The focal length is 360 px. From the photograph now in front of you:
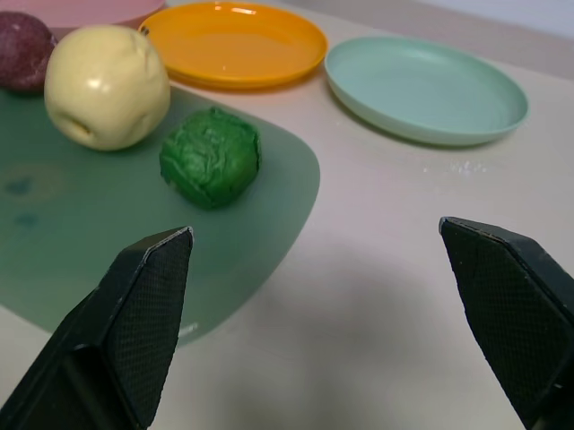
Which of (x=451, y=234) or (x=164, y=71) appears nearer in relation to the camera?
(x=451, y=234)

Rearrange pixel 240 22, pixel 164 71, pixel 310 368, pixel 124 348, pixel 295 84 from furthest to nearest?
pixel 240 22 → pixel 295 84 → pixel 164 71 → pixel 310 368 → pixel 124 348

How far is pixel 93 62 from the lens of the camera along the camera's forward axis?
0.658 feet

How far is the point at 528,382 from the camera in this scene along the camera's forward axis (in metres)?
0.066

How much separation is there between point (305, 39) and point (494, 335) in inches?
15.99

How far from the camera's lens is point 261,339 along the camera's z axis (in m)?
0.166

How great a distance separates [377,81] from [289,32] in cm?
13.7

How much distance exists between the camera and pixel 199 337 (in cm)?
16.3

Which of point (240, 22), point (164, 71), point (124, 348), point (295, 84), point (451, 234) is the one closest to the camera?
point (124, 348)

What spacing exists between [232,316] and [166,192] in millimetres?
97

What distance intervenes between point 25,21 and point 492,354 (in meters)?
0.341

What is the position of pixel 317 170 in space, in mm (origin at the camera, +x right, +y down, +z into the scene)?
(25, -31, 256)

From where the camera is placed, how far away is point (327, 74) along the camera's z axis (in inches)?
12.79

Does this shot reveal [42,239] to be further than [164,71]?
No

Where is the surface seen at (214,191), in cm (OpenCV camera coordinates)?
(-3.7, -1.3, 19.5)

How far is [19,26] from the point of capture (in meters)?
0.252

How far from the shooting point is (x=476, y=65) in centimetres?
39.5

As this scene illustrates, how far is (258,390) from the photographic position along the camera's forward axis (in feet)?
0.490

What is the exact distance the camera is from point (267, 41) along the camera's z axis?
0.409 m

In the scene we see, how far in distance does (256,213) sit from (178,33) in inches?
11.26

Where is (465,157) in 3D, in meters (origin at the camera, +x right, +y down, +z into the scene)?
(0.151, -0.047, 0.292)

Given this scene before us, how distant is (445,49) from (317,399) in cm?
41.9
